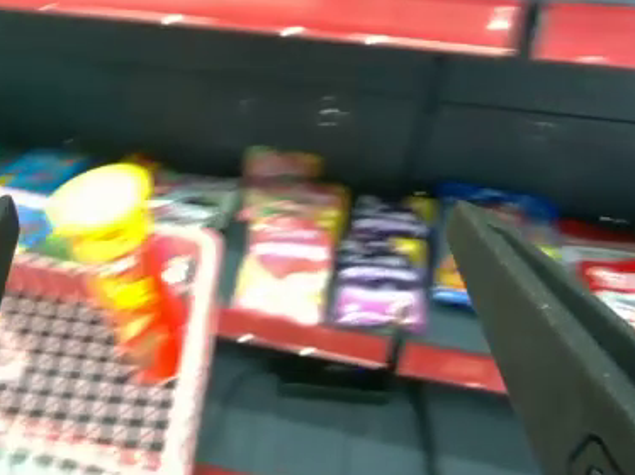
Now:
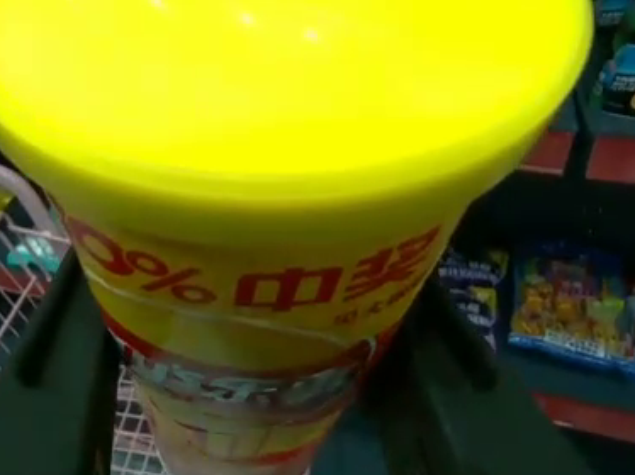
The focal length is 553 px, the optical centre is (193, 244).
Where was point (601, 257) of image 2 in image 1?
[531, 204]
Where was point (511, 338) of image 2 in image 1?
[437, 293]
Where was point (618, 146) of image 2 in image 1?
[574, 14]
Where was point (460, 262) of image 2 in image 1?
[381, 212]
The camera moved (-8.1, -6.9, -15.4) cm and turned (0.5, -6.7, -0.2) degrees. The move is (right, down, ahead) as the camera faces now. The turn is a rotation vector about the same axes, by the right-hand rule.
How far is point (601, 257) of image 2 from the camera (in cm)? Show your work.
In image 1: (531, 204)
Lens distortion: small
Without the rotation = (531, 204) rotated by (-0.5, 6.7, 0.2) degrees = (627, 207)
Disparity in y = 207 - 257 = -50 px
Pixels from centre = 207 - 244 = -37 px
Depth = (focal length * move down - pixels from centre * move ahead) / disparity = (553 * (-6.9) - (-37) * (-15.4)) / (-50) = (-3815.7 - 569.8) / (-50) = -4385.5 / (-50) = 87.7 cm
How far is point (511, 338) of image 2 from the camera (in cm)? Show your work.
In image 1: (437, 293)
Lens distortion: small
Without the rotation = (437, 293) rotated by (-0.5, 6.7, 0.2) degrees = (519, 302)
Disparity in y = 302 - 338 = -36 px
Pixels from centre = 302 - 244 = 58 px
Depth = (focal length * move down - pixels from centre * move ahead) / disparity = (553 * (-6.9) - 58 * (-15.4)) / (-36) = (-3815.7 - (-893.2)) / (-36) = -2922.5 / (-36) = 81.2 cm
